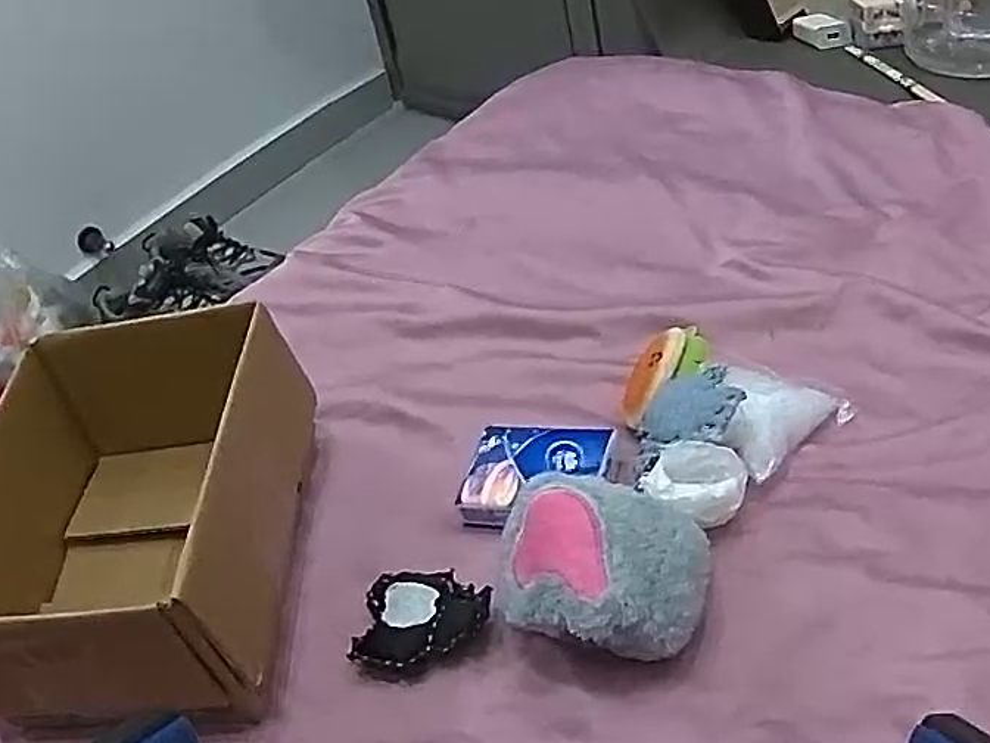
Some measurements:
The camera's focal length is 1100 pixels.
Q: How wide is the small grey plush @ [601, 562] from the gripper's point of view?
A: 0.083 metres
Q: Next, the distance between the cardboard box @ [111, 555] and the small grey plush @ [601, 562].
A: 0.294 metres
